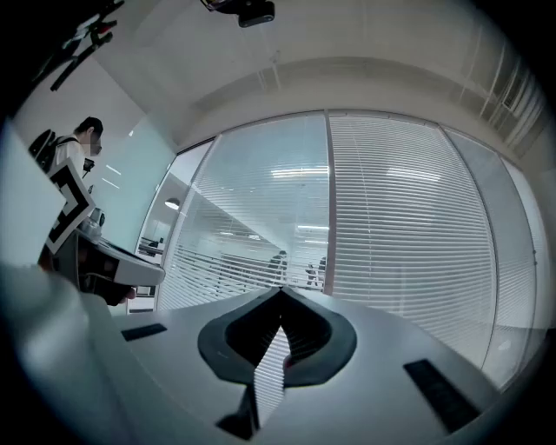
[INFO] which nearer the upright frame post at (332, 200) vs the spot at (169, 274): upright frame post at (332, 200)
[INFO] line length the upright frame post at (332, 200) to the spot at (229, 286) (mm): 613
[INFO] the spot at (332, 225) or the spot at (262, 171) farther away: spot at (262, 171)
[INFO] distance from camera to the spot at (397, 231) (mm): 420
